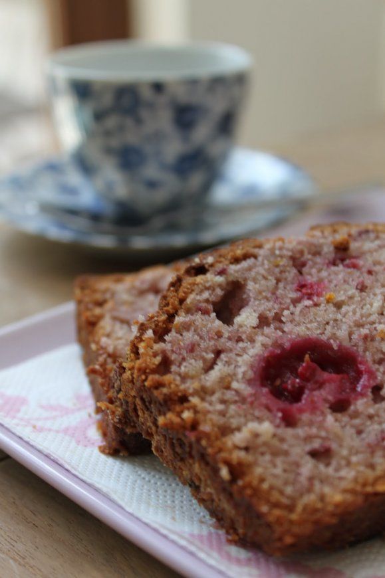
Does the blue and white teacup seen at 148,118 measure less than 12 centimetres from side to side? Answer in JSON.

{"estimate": true}

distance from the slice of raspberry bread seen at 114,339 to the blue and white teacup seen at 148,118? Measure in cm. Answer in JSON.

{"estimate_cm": 12.7}

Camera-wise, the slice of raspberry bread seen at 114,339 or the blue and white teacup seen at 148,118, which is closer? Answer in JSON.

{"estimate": "slice of raspberry bread"}

